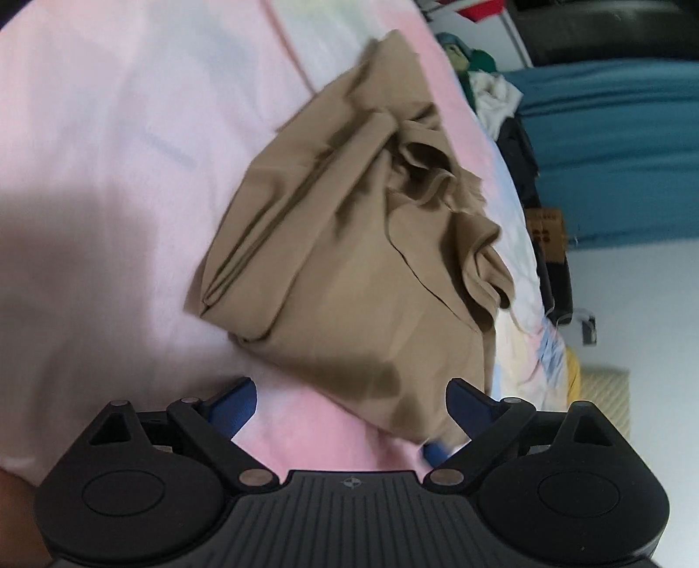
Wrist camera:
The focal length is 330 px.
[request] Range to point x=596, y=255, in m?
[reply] That's 1.74 meters.
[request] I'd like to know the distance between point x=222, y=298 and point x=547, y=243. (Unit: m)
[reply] ~2.00 meters
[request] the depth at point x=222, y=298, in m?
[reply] Roughly 0.13 meters from the viewpoint.
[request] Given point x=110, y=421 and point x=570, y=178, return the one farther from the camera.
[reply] Point x=570, y=178 is further.
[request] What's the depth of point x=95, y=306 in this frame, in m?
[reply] It's 0.09 meters away.
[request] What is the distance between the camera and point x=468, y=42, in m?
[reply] I'd estimate 1.21 meters.
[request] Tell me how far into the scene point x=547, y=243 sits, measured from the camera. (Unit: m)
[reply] Roughly 1.67 meters from the viewpoint.
